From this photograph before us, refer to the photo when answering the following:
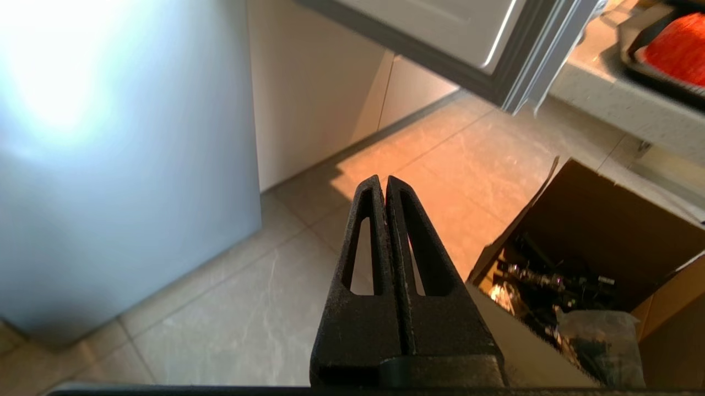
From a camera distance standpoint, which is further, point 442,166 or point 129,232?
point 442,166

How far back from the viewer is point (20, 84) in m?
0.50

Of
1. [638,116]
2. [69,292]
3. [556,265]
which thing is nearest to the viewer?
[638,116]

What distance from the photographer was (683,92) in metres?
0.35

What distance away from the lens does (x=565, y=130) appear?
5.920 ft

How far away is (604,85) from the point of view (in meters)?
0.39

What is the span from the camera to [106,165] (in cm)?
65.2

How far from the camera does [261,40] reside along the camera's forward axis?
0.80m

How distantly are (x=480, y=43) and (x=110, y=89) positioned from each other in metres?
0.58

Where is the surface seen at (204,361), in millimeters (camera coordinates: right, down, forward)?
(-376, 416, 883)

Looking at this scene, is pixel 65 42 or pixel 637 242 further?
pixel 637 242

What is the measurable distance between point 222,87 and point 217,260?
21.89 inches

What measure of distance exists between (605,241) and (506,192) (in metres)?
0.46

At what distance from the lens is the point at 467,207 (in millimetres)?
1345

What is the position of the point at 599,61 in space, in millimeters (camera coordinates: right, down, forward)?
(285, -155, 402)

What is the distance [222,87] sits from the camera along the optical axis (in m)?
0.73

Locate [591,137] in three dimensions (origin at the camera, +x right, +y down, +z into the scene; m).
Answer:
(1.225, -0.303, 1.791)

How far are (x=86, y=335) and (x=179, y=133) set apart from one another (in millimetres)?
599

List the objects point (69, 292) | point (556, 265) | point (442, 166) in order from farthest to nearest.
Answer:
1. point (442, 166)
2. point (556, 265)
3. point (69, 292)

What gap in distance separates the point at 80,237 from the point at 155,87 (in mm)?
342

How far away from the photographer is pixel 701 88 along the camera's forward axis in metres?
0.35

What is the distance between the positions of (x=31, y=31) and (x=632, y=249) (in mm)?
1365
